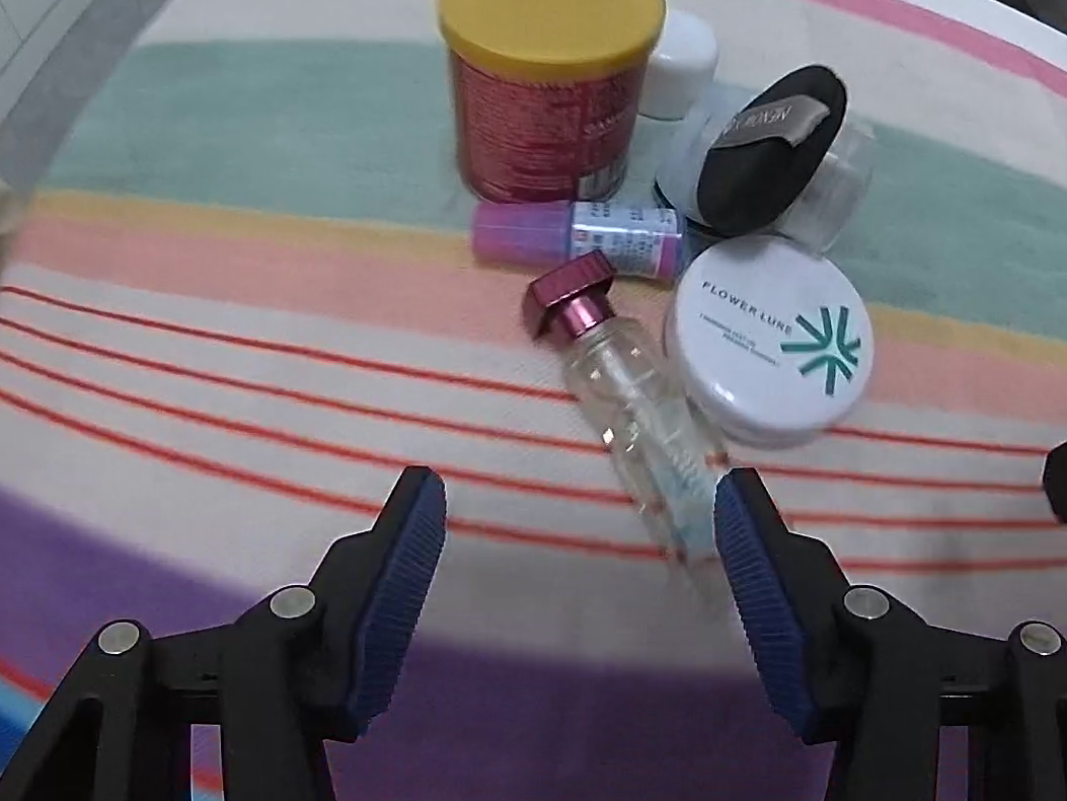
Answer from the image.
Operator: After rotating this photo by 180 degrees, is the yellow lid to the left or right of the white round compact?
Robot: right
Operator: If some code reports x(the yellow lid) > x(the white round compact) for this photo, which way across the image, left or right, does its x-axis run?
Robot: left
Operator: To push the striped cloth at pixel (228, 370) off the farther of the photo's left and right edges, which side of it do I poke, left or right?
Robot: left
